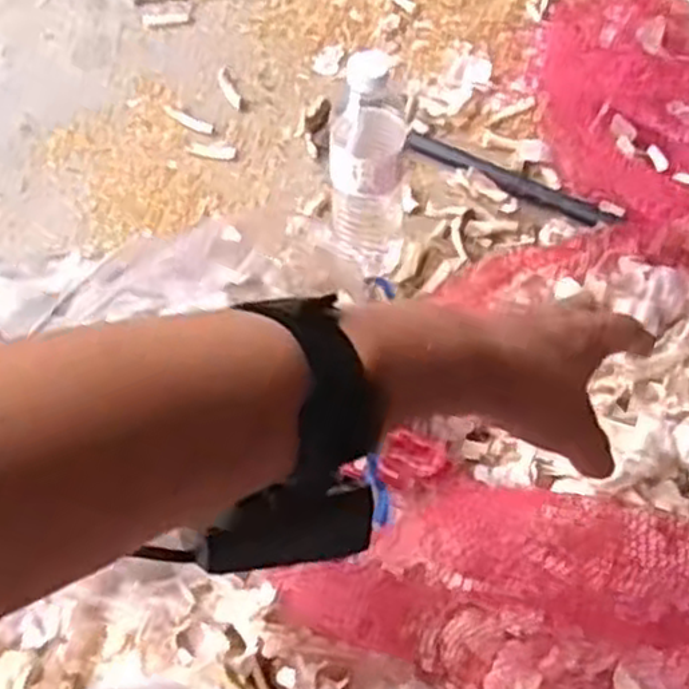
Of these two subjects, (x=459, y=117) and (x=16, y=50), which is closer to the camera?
(x=459, y=117)

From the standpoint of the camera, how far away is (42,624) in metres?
0.71

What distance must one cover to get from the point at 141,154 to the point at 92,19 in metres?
0.22

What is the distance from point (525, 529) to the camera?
649 mm

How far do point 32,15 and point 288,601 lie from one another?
2.464 feet

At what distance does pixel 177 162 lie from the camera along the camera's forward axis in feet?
3.05

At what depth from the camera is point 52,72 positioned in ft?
3.31

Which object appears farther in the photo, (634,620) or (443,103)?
(443,103)

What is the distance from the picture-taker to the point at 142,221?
35.42 inches

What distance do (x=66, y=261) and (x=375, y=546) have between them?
1.267 ft

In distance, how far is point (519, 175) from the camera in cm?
89.1

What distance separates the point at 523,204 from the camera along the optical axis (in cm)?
86.8

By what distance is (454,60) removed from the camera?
0.97m

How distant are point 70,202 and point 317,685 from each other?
0.53m

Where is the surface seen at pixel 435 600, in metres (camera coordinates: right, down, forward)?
(0.066, 0.186, 0.671)

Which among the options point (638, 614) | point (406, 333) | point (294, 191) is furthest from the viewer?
point (294, 191)

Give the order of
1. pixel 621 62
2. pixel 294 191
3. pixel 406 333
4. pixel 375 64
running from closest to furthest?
1. pixel 406 333
2. pixel 375 64
3. pixel 621 62
4. pixel 294 191

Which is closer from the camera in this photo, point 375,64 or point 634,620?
point 634,620

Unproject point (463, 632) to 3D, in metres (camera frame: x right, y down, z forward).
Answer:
(0.085, 0.205, 0.657)

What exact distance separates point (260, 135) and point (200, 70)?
116 millimetres

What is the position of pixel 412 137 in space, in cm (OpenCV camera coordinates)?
(6.9, -20.8, 92.3)

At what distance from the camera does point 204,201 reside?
90.6 cm
